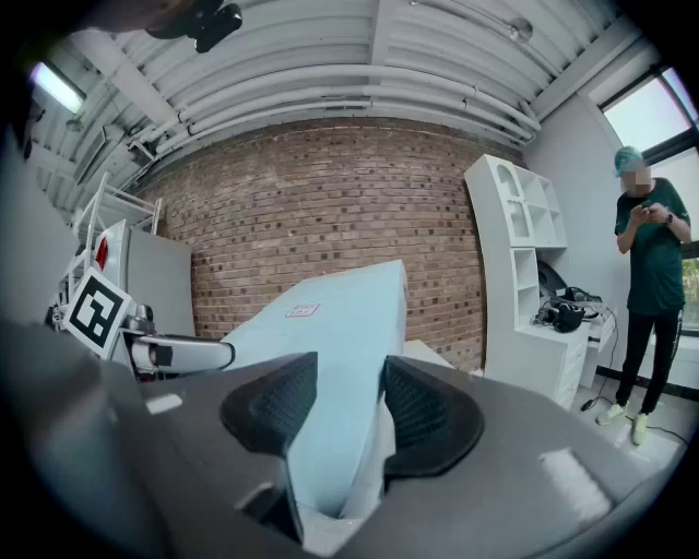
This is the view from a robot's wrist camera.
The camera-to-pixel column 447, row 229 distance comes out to 104.2cm.
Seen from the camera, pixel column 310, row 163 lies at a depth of 101.3cm.
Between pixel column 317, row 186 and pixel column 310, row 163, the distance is 20.6cm.
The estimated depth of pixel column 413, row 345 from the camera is 88.3cm.
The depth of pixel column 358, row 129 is 104.5cm.
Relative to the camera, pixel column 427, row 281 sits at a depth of 101.7cm.
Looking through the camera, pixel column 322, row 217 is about 100.0cm away.
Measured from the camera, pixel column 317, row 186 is 100.7cm away.
